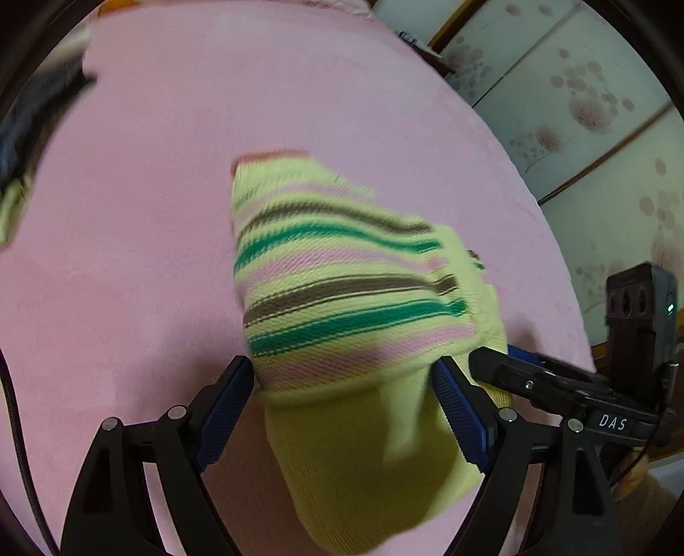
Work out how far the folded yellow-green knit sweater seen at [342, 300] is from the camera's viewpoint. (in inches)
4.4

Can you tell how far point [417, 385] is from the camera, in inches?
4.3

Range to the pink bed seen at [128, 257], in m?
0.111

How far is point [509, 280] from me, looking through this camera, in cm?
25.0

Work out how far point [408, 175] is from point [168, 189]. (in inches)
8.5

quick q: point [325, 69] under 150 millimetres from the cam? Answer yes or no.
no

